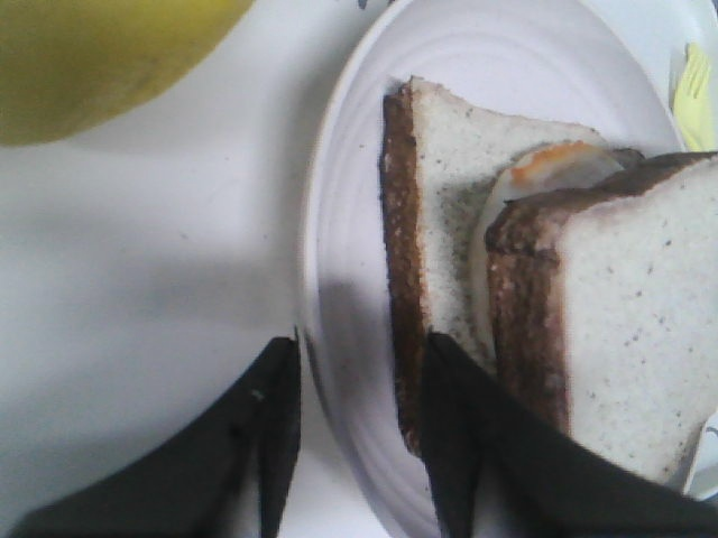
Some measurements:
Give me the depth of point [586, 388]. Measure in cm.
I'd say 14.6cm.
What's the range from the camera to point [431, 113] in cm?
The depth is 16.4cm.
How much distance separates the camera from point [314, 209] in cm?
I'd estimate 14.0cm.
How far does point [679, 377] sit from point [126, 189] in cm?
Around 18.0cm, point to point.
